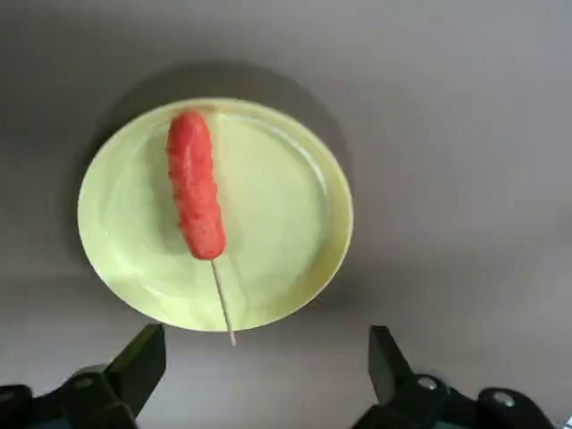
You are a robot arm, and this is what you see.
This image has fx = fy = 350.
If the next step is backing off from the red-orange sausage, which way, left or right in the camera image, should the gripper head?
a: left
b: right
b
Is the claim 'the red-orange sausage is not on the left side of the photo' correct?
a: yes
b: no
b
